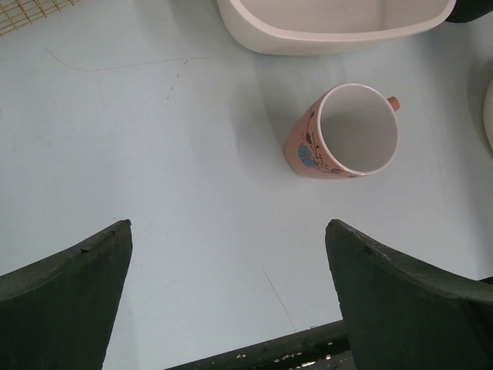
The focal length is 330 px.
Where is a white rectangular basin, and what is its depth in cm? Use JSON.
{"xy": [377, 19], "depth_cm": 42.7}
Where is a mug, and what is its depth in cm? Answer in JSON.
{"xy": [343, 138], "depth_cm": 35.1}
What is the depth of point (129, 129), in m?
0.334
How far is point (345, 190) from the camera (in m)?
0.387
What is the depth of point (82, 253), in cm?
10.3
